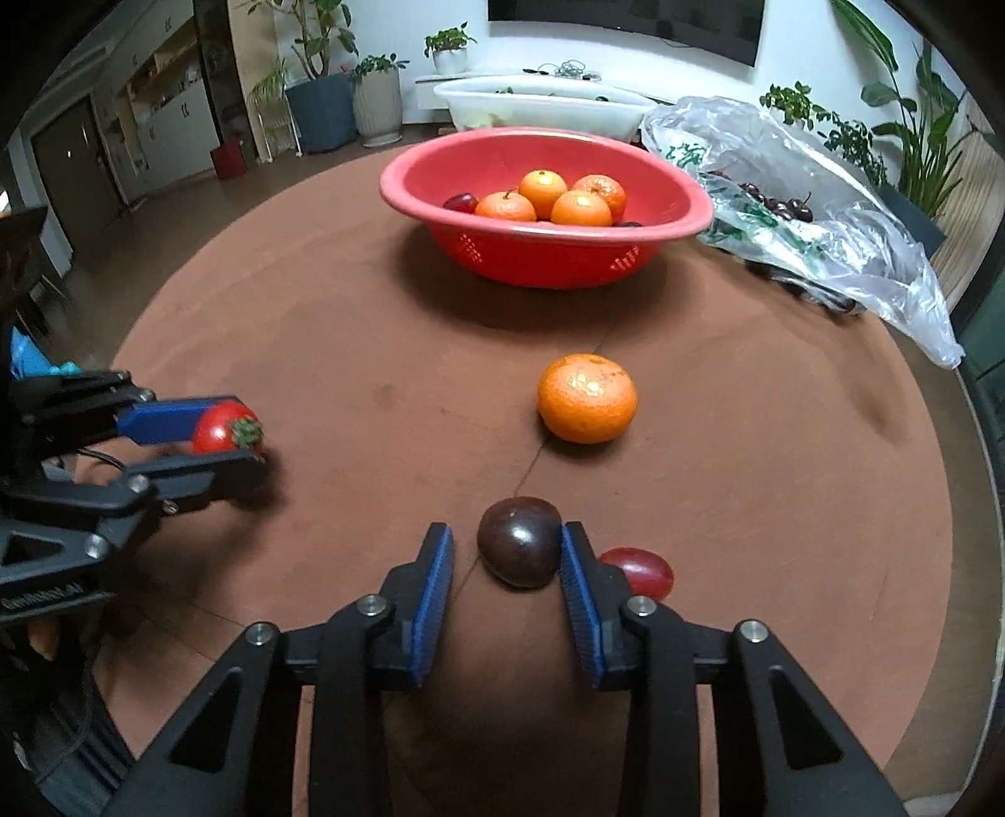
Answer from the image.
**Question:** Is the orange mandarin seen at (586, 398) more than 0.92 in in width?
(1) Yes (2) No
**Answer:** 1

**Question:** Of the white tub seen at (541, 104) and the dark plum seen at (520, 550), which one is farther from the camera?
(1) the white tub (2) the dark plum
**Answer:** 1

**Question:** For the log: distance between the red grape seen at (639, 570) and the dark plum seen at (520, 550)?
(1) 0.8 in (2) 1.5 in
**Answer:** 2

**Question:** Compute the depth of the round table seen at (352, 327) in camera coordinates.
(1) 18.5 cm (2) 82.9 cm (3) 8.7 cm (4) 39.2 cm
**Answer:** 1

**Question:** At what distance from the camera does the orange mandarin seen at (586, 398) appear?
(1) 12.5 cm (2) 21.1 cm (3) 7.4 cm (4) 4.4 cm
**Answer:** 1

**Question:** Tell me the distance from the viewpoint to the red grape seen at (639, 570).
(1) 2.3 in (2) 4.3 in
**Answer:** 2

